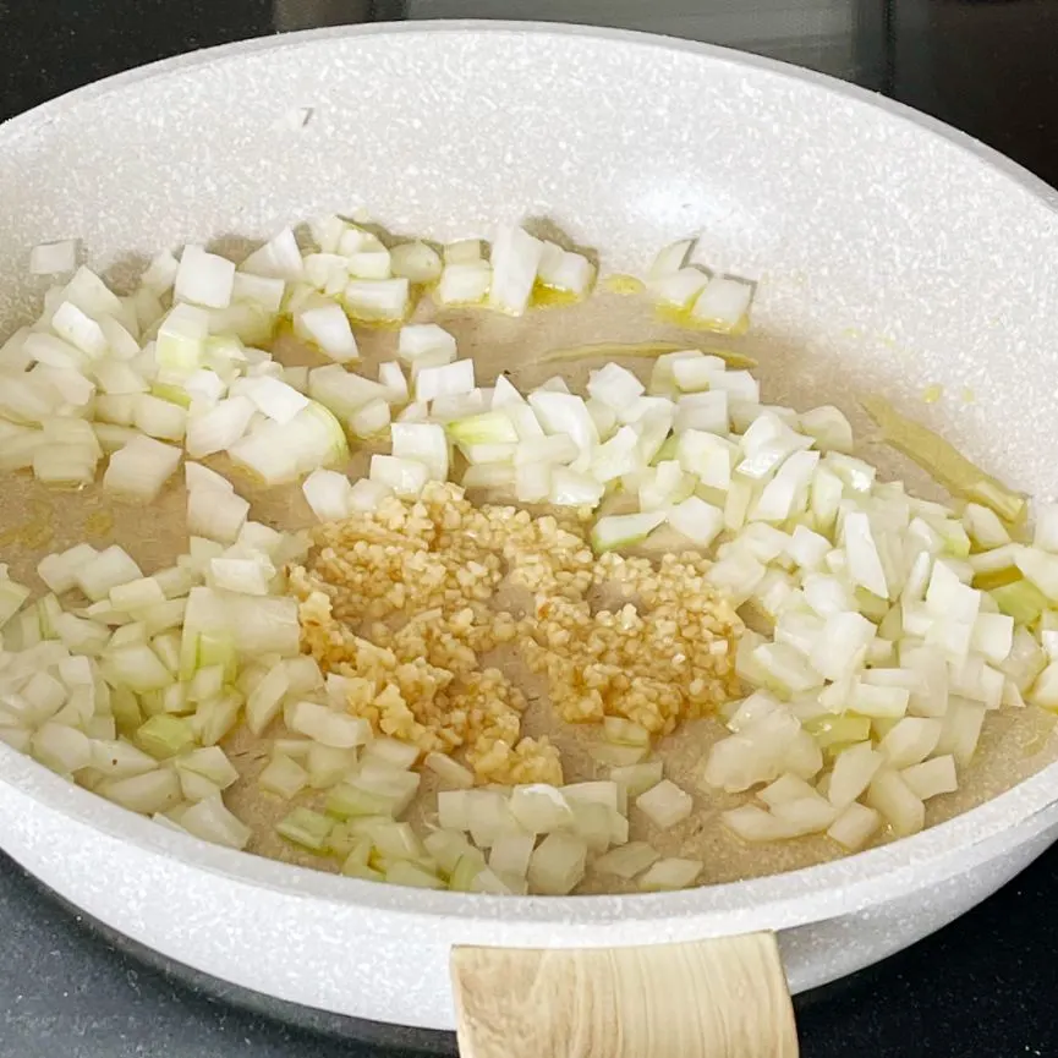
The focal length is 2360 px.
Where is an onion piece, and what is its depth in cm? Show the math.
Pixel: (143, 791)
Endpoints: (97, 793), (179, 790)
Span in pixels = sqrt((179 - 97)**2 + (793 - 790)**2) = 82 px
Actual span ~ 1.7 cm
Depth = focal length * actual span / span in pixels = 2360 * 1.7 / 82 = 48.9 cm
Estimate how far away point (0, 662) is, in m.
0.51
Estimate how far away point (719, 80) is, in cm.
60.8
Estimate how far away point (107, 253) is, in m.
0.61
